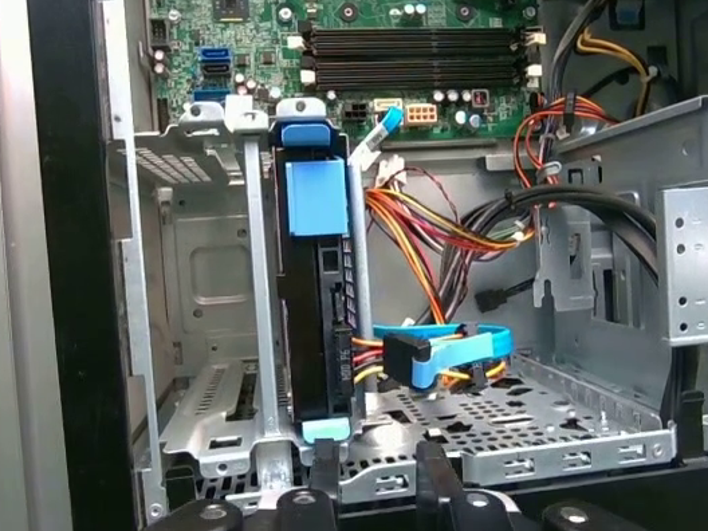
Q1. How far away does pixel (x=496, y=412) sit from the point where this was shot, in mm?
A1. 262mm

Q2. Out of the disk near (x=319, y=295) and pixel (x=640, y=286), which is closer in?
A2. the disk near (x=319, y=295)

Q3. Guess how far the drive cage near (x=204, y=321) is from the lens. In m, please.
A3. 0.333m

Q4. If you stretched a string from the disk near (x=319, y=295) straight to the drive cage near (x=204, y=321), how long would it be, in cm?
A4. 16.3cm

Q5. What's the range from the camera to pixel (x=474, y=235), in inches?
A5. 10.9in

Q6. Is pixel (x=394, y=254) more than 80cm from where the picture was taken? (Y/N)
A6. N

